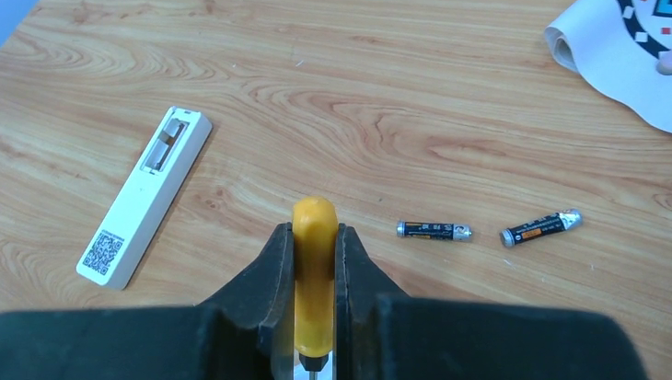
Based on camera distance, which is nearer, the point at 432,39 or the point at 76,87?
the point at 432,39

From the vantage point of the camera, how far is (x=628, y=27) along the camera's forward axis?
0.857 feet

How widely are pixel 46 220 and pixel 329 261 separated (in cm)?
32.3

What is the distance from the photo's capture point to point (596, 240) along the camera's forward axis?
0.737 ft

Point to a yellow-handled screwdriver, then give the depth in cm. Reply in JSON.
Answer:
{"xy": [313, 278], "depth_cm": 13.3}

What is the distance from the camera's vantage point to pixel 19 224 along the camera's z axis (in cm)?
33.7

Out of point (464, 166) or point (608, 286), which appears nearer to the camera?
point (608, 286)

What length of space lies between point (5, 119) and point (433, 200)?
45.8cm

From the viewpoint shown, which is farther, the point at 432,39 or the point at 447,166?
the point at 432,39

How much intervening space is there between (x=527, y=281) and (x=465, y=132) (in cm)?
10.2

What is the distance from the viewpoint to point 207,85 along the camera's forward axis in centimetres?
35.2

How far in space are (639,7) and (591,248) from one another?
0.162m

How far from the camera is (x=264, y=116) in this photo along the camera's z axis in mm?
320

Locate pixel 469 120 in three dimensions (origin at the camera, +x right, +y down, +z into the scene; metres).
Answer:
(0.091, -0.047, 0.274)

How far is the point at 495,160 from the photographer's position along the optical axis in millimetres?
258

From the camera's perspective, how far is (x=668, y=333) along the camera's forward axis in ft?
0.656

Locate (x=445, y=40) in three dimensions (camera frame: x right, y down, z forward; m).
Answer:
(0.083, -0.114, 0.308)

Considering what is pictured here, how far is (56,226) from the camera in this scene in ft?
1.066
